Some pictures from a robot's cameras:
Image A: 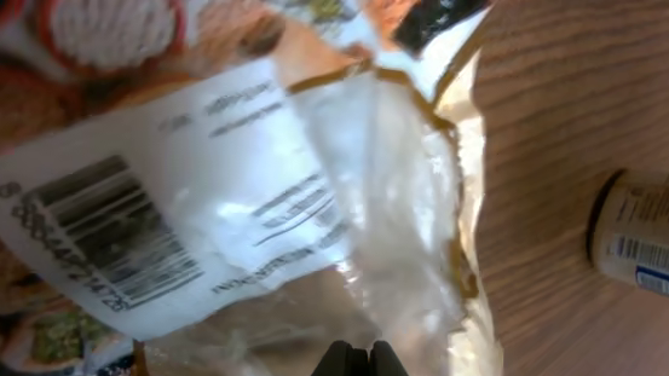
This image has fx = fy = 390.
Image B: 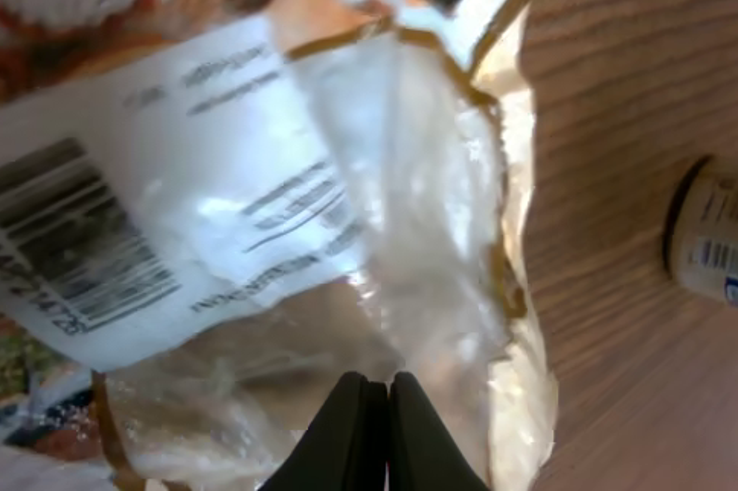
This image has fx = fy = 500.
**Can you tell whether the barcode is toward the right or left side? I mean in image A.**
left

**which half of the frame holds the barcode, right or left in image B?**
left

